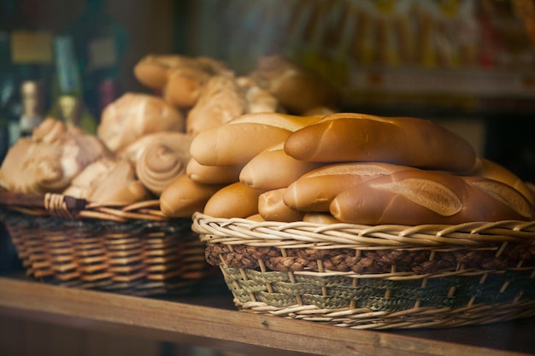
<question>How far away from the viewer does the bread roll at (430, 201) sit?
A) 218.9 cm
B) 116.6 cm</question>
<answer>B</answer>
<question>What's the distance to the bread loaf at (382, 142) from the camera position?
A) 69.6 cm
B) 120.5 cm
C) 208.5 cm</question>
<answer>B</answer>
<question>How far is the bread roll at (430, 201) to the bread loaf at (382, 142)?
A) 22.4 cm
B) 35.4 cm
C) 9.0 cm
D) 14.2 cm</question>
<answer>C</answer>
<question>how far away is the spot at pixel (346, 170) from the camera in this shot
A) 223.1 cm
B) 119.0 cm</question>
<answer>B</answer>
